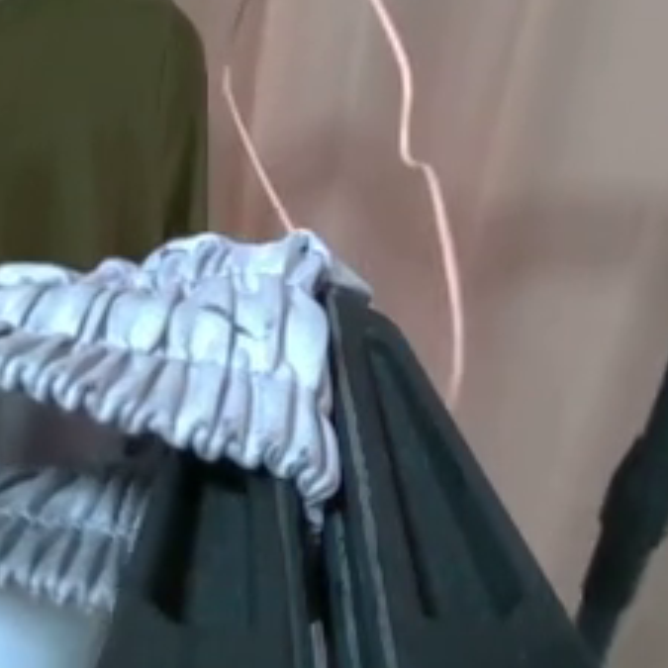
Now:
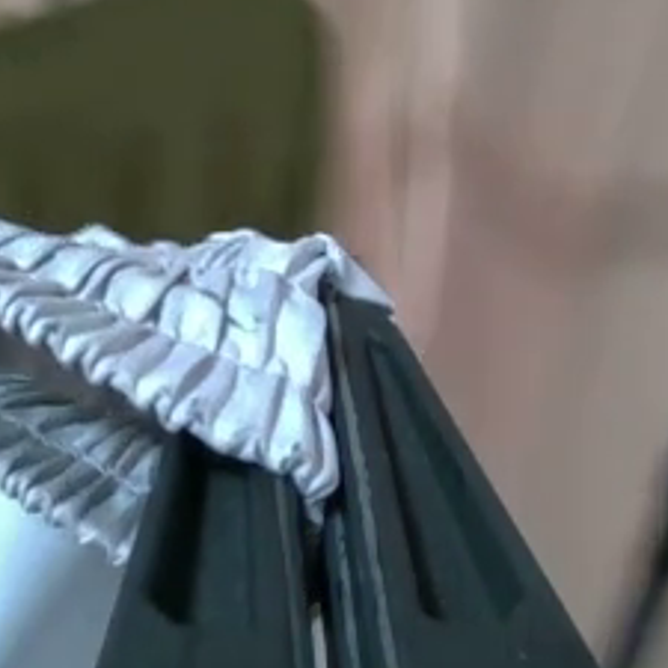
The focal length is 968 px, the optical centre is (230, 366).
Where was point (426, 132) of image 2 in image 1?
[327, 151]
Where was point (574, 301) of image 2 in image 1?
[484, 320]
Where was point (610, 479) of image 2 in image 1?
[526, 498]
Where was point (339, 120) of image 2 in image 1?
[237, 141]
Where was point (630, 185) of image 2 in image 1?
[535, 200]
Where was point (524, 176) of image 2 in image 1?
[428, 194]
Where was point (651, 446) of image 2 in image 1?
[566, 463]
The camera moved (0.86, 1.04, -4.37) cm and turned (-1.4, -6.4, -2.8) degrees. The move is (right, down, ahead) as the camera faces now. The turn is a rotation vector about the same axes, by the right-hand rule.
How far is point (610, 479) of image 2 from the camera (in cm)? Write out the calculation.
In image 1: (526, 498)
Lens distortion: small
With the camera's turn undone = (526, 498) rotated by (1.4, 6.4, 2.8) degrees = (641, 496)
Shift in x = 641 − 610 = 31 px
Pixels from centre = 641 − 230 = 411 px
Depth = (focal length × move right − pixels from centre × move ahead) ÷ shift = (968 × 0.86 − 411 × (-4.37)) ÷ 31 = (832.48 − (-1796.07)) ÷ 31 = 2628.55 ÷ 31 = 84.8 cm
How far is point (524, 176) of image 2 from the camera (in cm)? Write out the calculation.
In image 1: (428, 194)
Lens distortion: small
With the camera's turn undone = (428, 194) rotated by (1.4, 6.4, 2.8) degrees = (554, 177)
Shift in x = 554 − 524 = 30 px
Pixels from centre = 554 − 230 = 324 px
Depth = (focal length × move right − pixels from centre × move ahead) ÷ shift = (968 × 0.86 − 324 × (-4.37)) ÷ 30 = (832.48 − (-1415.88)) ÷ 30 = 2248.36 ÷ 30 = 74.9 cm
